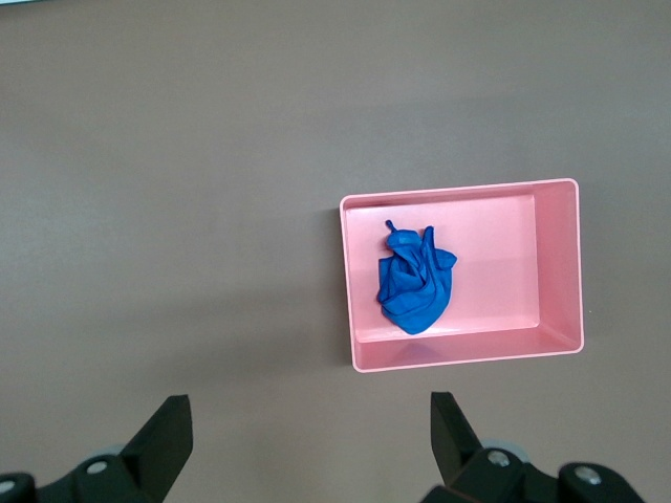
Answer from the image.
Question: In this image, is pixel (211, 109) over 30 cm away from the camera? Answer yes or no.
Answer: Yes

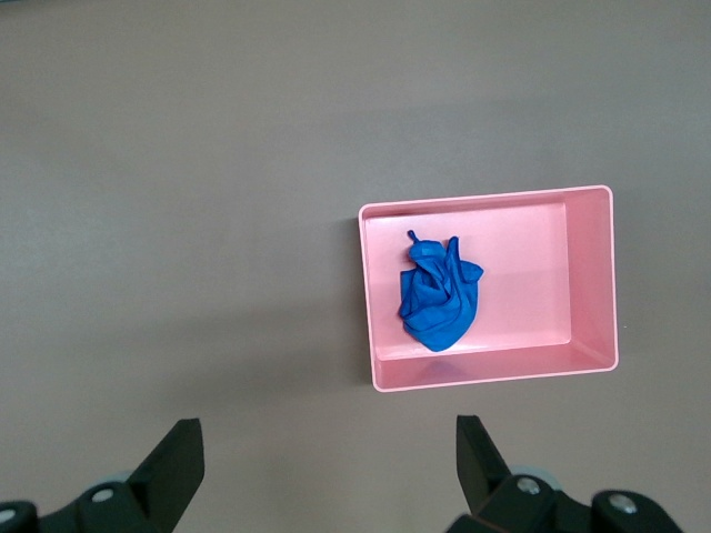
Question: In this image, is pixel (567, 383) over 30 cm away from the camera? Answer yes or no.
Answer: Yes

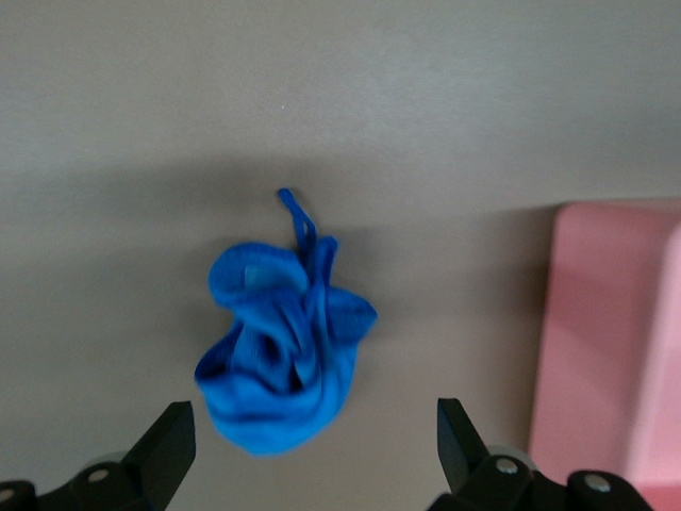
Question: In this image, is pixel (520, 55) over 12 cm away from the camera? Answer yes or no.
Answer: Yes

